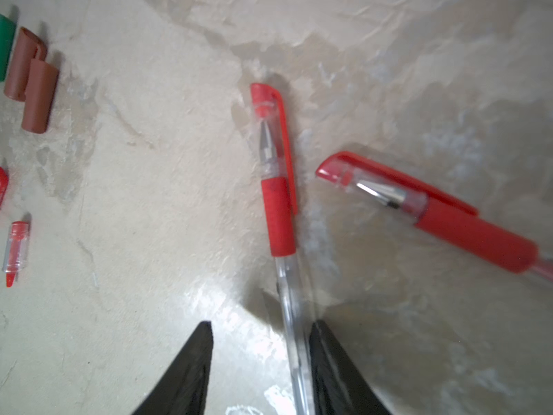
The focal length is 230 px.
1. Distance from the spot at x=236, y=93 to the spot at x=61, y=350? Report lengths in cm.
20.2 centimeters
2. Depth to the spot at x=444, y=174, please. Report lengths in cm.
8.5 centimeters
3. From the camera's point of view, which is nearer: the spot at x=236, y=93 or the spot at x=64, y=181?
The spot at x=236, y=93
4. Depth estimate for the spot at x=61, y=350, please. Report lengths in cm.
15.5 centimeters
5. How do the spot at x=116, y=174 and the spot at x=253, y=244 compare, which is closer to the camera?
The spot at x=253, y=244
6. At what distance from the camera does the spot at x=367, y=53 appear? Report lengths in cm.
9.0 centimeters
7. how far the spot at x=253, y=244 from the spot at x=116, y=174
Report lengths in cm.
9.3 centimeters
